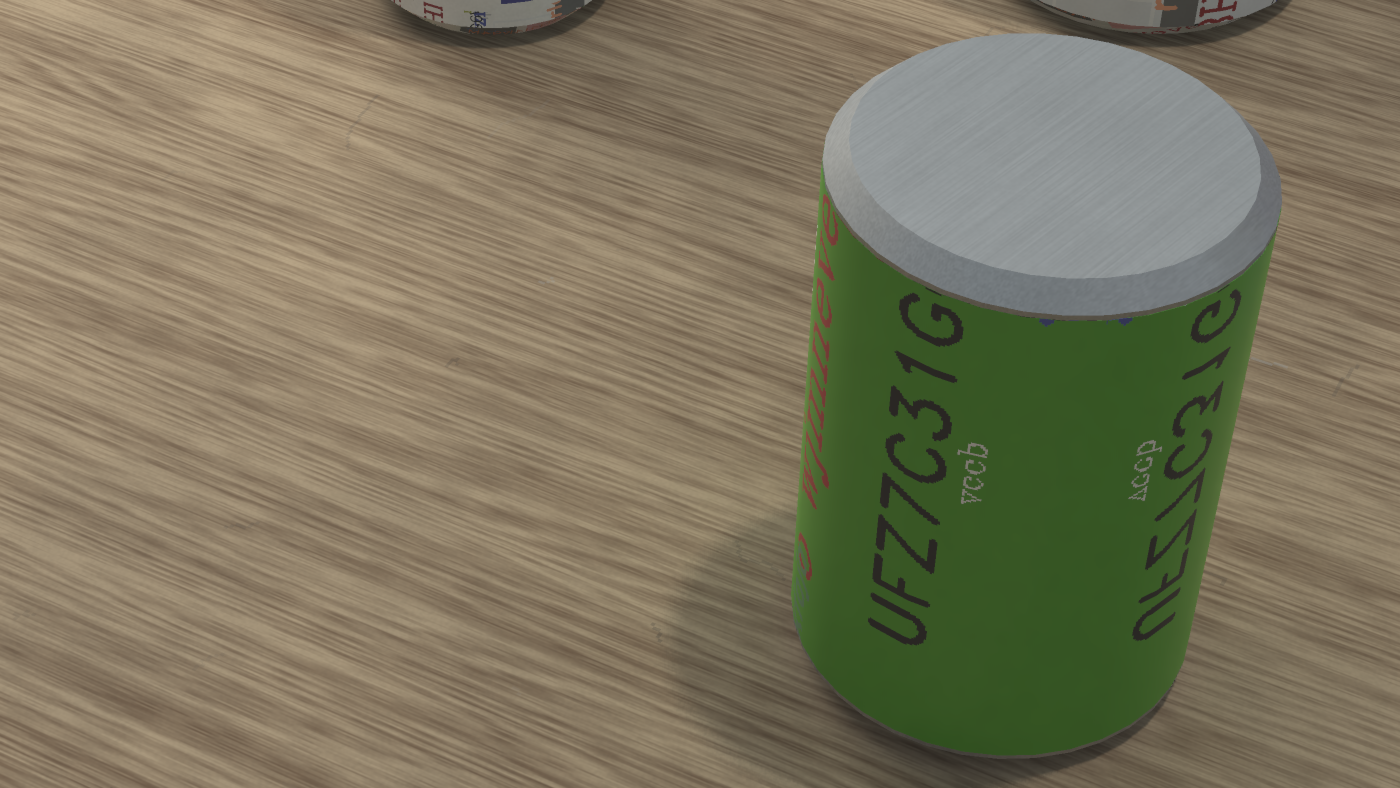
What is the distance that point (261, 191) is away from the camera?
0.596m

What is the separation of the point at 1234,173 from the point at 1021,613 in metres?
0.081

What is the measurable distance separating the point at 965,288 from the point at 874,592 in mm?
72

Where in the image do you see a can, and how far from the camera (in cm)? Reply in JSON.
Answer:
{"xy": [1022, 386], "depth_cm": 41.5}

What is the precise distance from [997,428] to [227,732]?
15.3 cm

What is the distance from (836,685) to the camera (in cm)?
48.2

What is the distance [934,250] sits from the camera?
1.348ft

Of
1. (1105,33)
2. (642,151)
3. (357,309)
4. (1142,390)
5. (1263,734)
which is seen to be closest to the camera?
(1142,390)

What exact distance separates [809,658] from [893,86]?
11.0 cm

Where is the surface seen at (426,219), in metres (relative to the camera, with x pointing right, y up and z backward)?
(-0.060, 0.038, -0.590)

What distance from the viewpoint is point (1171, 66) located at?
449 mm

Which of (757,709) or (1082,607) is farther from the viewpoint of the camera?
(757,709)

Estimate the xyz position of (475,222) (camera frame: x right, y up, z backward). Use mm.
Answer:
(-49, 38, -590)

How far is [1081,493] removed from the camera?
430 millimetres

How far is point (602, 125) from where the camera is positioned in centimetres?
61.8

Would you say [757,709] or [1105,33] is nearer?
[757,709]

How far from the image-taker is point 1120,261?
0.409 meters

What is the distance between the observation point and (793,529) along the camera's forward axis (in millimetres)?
521
